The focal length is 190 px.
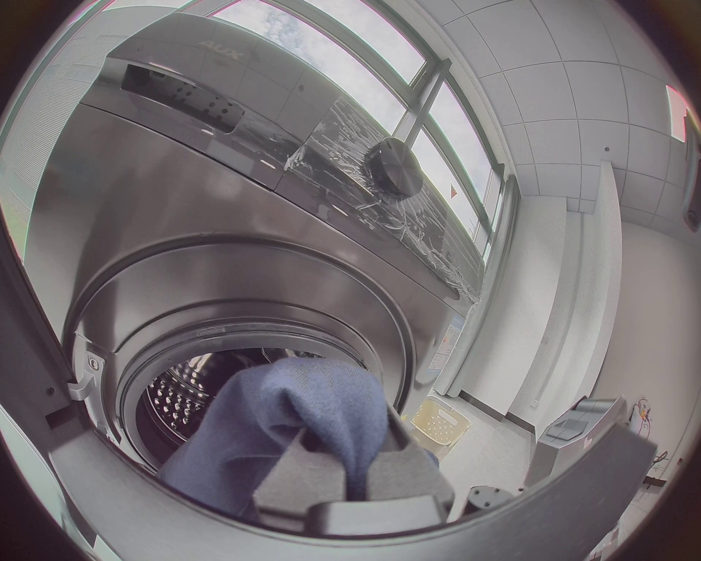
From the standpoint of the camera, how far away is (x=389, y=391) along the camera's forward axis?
0.859 ft

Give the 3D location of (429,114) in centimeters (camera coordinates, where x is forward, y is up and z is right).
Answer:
(106.9, 123.2, 59.3)

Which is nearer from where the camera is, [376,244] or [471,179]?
[376,244]

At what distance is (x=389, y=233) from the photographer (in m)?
0.177

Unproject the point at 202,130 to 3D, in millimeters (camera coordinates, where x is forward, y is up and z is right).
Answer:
(84, 99, -98)

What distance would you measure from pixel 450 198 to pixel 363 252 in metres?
1.785

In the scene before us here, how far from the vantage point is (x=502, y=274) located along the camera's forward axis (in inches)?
72.15

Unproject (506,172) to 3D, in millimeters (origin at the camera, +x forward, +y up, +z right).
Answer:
(1804, 1377, 2009)

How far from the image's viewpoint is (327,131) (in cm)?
12.3

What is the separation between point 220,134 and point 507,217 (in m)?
2.643

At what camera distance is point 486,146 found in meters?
1.551

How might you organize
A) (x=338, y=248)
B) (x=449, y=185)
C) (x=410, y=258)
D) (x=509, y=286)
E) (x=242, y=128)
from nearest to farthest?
(x=242, y=128), (x=338, y=248), (x=410, y=258), (x=449, y=185), (x=509, y=286)

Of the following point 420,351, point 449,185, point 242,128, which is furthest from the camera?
point 449,185

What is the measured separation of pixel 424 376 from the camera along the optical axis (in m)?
0.296

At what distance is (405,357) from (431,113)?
67.16 inches

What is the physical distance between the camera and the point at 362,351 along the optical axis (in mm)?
212

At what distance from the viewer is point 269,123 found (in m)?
0.100

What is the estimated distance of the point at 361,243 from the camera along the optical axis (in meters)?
0.167

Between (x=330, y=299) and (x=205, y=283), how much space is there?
0.349 feet

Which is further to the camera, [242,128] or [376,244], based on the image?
[376,244]

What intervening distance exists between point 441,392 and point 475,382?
455mm

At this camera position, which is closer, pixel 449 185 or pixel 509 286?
pixel 449 185

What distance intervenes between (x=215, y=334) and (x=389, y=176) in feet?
0.622
